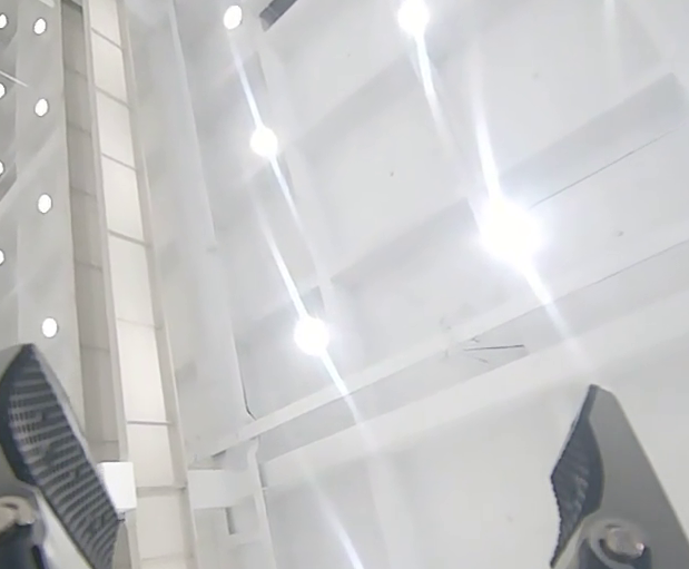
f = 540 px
Estimate depth: the spot at (472,372). Round it.
Answer: Roughly 6.4 m.
Estimate depth: the spot at (352,499). Round it.
Answer: Roughly 6.7 m.
Estimate depth: the spot at (247,478). Round it.
Answer: Roughly 7.5 m.
Estimate depth: the spot at (360,298). Round it.
Answer: Roughly 7.3 m.
Estimate depth: the spot at (212,520). Round it.
Answer: Roughly 7.7 m.
Estimate depth: the spot at (375,227). Round it.
Answer: Roughly 7.3 m.
